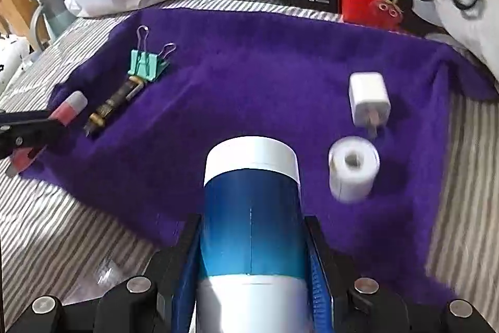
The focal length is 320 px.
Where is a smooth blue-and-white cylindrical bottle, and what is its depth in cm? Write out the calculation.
Location: (252, 226)
Endpoints: (200, 250), (307, 250)
Apparent size = 307 - 200 = 107 px
Physical size ≈ 3.4 cm
Depth = focal length × physical size / apparent size = 320 × 3.4 / 107 = 10.2 cm
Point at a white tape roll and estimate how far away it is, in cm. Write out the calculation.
Location: (353, 168)
Endpoints: (329, 170), (379, 169)
Apparent size = √((379 - 329)² + (170 - 169)²) = 50 px
Physical size ≈ 2.9 cm
Depth = focal length × physical size / apparent size = 320 × 2.9 / 50 = 18.6 cm
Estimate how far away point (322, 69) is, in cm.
27.1
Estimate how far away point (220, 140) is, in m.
0.248
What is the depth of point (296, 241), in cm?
9.5
